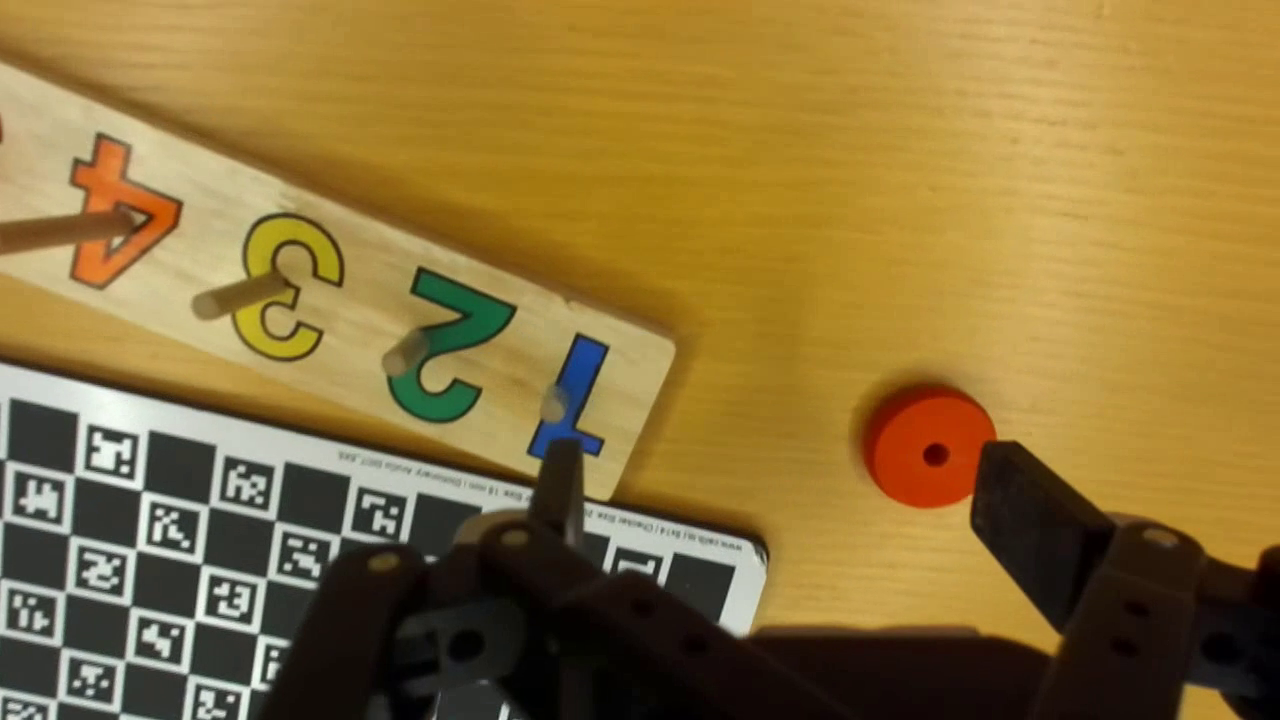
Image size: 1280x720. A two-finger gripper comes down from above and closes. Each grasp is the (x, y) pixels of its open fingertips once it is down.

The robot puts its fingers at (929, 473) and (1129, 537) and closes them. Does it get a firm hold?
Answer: No

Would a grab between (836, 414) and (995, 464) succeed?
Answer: Yes

